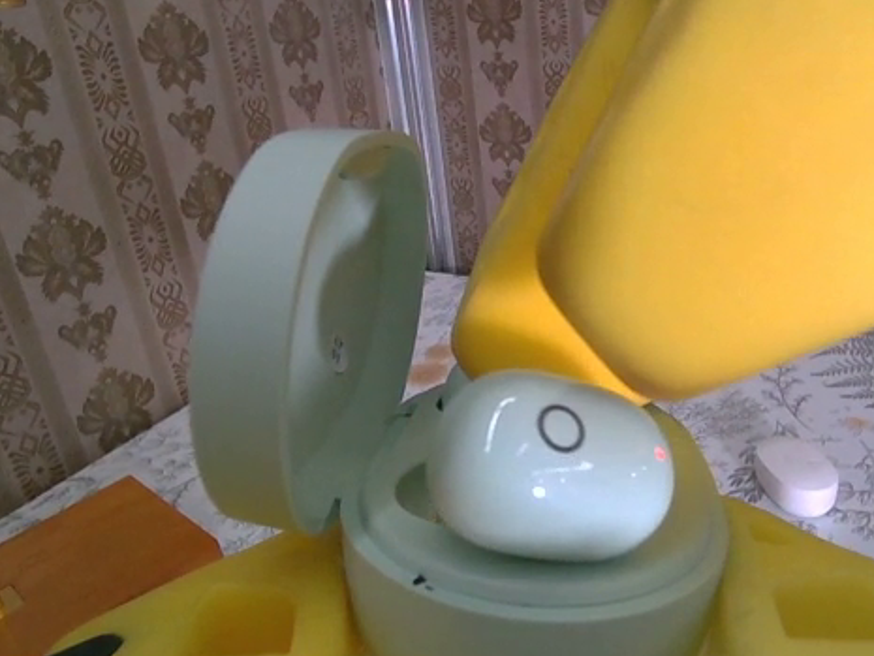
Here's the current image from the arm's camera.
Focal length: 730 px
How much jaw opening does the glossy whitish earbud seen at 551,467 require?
Around 1.4 cm, I'd say.
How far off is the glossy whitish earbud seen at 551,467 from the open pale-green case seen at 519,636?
1.4 cm
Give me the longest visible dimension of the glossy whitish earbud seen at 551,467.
I'd put the glossy whitish earbud seen at 551,467 at 2.0 cm.
